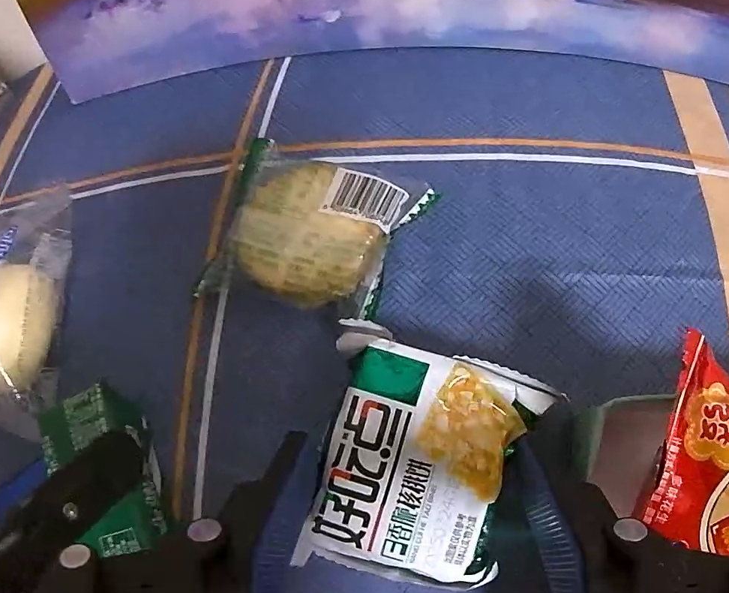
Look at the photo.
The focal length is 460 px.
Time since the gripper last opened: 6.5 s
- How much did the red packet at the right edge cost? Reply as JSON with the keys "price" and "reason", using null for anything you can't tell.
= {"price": null, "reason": "The photo does not show what the packet cost."}
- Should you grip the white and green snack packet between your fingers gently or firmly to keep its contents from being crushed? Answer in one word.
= Gently
- Which of the blue cloth at (556, 257) or point (410, 435) is the shorter distance from the camera?
= point (410, 435)
- What's the distance to point (75, 401) from the camera position (meters)? Number only.
= 0.139
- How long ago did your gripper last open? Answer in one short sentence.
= My gripper last opened 6.5 s ago.
- Which object, point (457, 392) or point (339, 384), has more distance to the camera?
= point (339, 384)
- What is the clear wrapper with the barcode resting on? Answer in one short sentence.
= It is resting on a blue tablecloth with orange and white lines.
